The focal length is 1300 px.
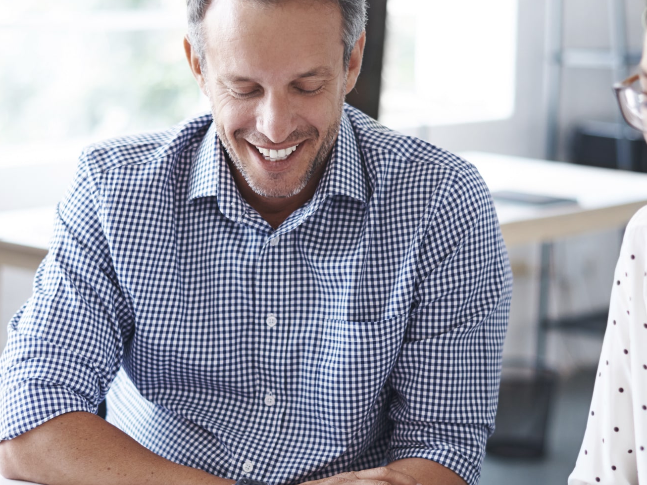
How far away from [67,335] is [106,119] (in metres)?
2.51

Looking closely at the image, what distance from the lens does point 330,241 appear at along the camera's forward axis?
6.04 ft

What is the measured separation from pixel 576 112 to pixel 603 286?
2.47ft

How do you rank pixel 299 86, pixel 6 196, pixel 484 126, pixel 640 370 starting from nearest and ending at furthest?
pixel 640 370
pixel 299 86
pixel 6 196
pixel 484 126

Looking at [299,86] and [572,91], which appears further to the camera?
[572,91]

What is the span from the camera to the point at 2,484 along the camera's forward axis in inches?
62.3

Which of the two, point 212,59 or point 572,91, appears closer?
point 212,59

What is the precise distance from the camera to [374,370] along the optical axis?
1789mm

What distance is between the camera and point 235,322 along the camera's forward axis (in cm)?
182

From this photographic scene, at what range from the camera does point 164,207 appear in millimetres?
1857

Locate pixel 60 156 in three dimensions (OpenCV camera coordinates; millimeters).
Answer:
(-797, -261, 3964)

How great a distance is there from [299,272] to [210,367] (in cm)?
18

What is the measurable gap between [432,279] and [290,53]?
0.37 m

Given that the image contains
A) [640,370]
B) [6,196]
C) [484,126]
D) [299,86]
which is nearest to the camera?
[640,370]

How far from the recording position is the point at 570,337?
17.7 feet

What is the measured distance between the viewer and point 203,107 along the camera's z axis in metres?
4.37

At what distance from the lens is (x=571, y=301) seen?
5526mm

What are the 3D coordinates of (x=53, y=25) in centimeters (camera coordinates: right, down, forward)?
(-82, -65, 396)

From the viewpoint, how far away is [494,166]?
4.14 m

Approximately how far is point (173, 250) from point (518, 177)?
2213 millimetres

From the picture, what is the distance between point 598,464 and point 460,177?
19.7 inches

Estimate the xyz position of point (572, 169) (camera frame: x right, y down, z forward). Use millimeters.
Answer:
(773, -226, 4098)

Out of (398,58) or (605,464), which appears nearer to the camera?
(605,464)
